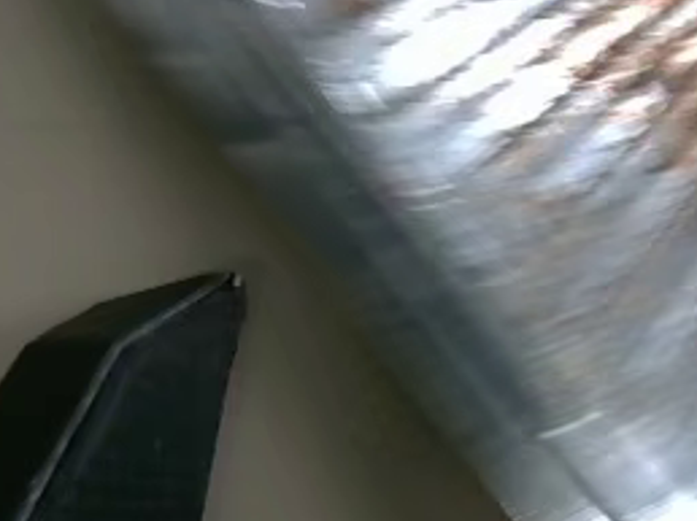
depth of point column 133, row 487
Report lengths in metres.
~0.077 metres.

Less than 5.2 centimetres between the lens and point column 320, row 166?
No.

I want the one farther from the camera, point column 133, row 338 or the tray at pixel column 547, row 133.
The tray at pixel column 547, row 133.

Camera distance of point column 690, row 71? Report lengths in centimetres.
~19.4 centimetres.

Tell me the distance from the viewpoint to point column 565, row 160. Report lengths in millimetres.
~161 millimetres.

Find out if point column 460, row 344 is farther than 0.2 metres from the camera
No.

